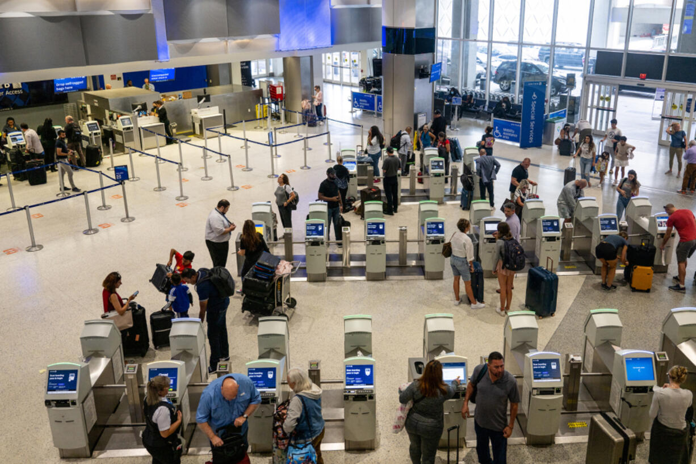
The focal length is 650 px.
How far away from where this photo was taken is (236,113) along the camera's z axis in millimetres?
23734

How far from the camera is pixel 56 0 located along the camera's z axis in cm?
1548

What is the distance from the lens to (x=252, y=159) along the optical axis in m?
18.9

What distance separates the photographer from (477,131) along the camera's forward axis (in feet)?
75.3

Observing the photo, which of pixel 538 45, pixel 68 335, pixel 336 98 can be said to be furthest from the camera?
pixel 336 98

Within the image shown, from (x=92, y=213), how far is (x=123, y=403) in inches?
320

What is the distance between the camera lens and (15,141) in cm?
1727

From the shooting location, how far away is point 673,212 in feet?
34.9

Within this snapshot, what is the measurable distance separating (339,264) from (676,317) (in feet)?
18.7

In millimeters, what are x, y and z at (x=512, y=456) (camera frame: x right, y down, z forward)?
(1727, 2348, 6801)

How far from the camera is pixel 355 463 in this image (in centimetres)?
673

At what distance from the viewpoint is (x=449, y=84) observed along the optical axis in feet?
87.6

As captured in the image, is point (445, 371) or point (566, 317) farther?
point (566, 317)

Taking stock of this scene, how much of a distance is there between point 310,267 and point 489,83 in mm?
16639

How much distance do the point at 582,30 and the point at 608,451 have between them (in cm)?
1854

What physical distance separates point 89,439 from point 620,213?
1051 cm

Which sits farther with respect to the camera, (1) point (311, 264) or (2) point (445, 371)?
(1) point (311, 264)

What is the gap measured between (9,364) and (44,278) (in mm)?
2953

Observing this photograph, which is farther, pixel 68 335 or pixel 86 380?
pixel 68 335

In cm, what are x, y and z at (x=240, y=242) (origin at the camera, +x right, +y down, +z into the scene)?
(-163, 16, 986)

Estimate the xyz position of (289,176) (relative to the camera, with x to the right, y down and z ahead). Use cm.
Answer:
(-153, -144, 1697)

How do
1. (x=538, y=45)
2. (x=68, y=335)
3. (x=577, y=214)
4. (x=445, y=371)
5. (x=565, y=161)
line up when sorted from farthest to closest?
(x=538, y=45) → (x=565, y=161) → (x=577, y=214) → (x=68, y=335) → (x=445, y=371)

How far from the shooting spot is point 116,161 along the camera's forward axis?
62.7 ft
